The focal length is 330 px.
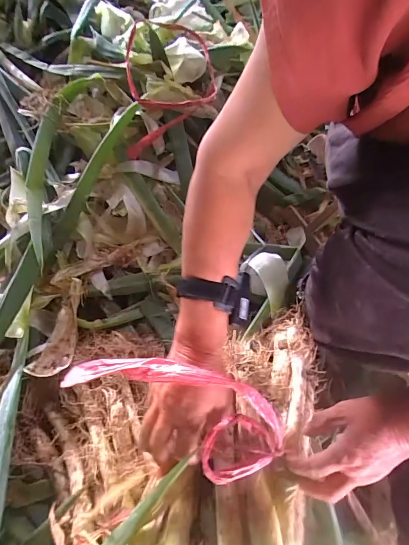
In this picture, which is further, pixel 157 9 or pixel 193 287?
pixel 157 9

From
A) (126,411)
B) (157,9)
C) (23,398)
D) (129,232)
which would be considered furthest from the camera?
(157,9)

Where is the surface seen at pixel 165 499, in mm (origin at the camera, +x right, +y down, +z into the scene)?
(-40, 235, 353)

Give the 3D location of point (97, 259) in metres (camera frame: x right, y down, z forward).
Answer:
(-0.205, -0.025, 0.638)

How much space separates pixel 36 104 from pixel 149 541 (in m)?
0.80

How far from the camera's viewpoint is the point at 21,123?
0.72 meters

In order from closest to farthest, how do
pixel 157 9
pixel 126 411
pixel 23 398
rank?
pixel 126 411 < pixel 23 398 < pixel 157 9

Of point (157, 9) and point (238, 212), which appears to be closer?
point (238, 212)

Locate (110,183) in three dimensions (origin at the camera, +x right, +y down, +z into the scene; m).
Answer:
(-0.199, -0.189, 0.703)

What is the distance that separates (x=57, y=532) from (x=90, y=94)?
0.82 m

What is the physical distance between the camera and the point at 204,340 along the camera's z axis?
14.29 inches

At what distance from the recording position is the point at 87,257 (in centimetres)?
64.1

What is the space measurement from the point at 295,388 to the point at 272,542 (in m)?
0.16

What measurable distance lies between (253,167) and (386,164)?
4.48 inches

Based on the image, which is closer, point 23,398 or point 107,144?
point 23,398

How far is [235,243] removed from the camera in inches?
14.40

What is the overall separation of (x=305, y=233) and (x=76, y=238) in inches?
18.19

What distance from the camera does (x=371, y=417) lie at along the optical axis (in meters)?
0.33

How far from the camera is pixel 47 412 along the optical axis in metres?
0.54

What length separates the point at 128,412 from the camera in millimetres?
488

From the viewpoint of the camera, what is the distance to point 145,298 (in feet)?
1.99

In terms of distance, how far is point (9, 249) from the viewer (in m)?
0.63

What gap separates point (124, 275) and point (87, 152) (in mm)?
296
